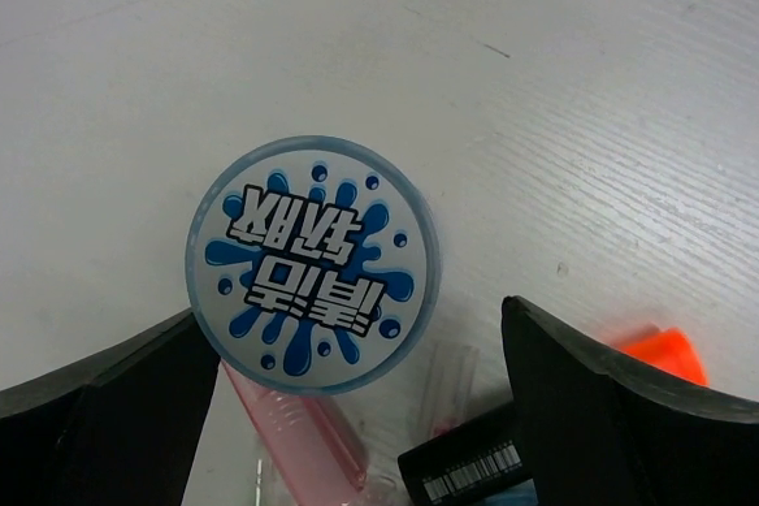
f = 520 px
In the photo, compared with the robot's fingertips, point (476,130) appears higher.
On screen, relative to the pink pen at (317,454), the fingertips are higher.
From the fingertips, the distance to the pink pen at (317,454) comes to 7 cm.
